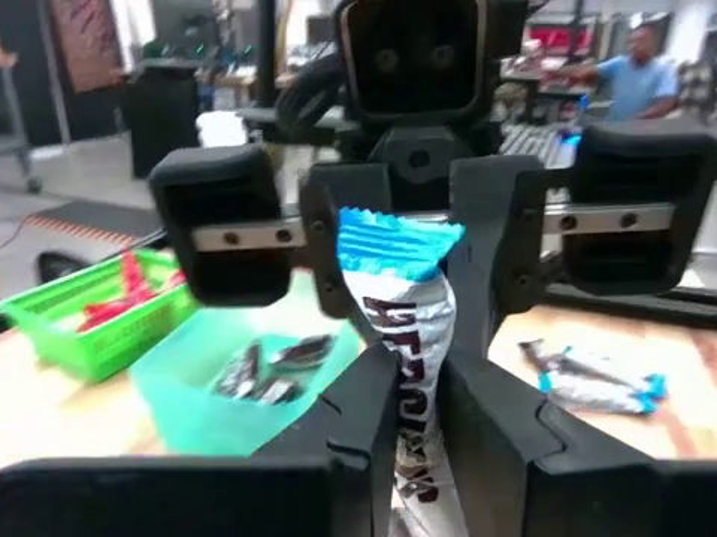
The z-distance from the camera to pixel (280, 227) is 0.18 metres.
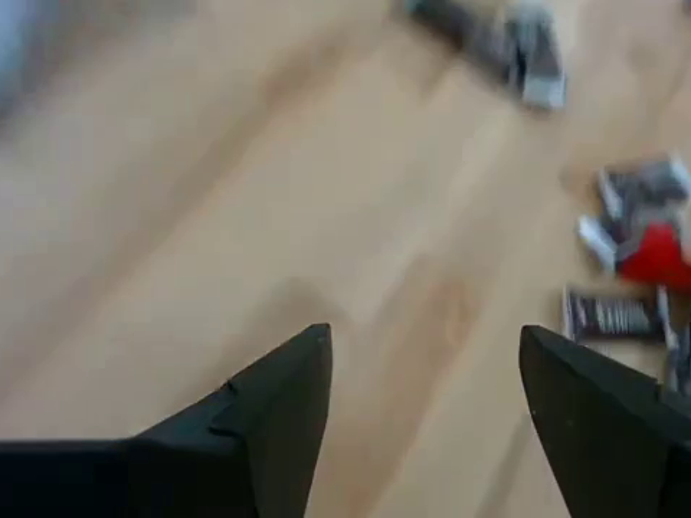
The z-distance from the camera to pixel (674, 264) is 0.24 metres.
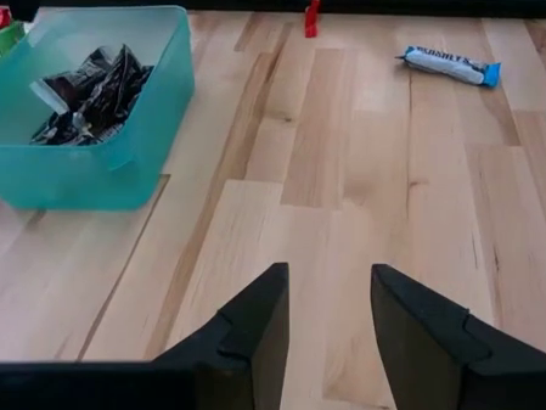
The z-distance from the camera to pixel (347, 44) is 0.41 metres.
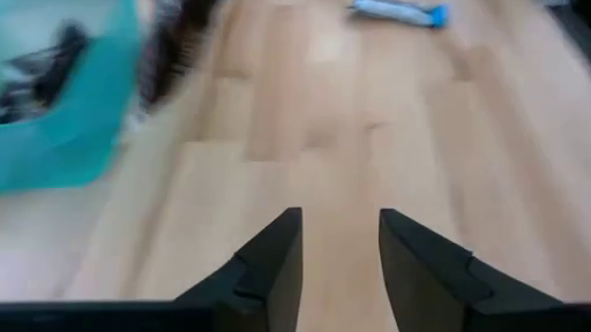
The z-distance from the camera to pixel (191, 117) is 0.29 metres.
